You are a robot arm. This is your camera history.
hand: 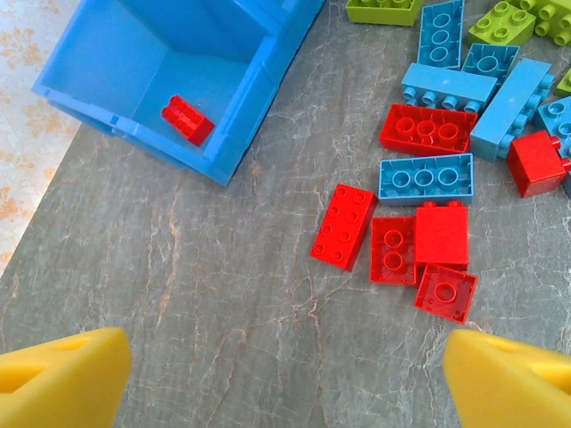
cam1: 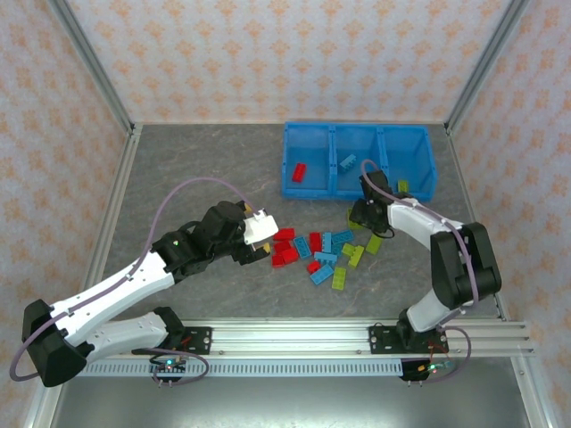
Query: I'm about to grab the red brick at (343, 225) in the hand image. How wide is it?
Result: 1.3 in
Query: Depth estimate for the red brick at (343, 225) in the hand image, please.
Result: 10.8 in
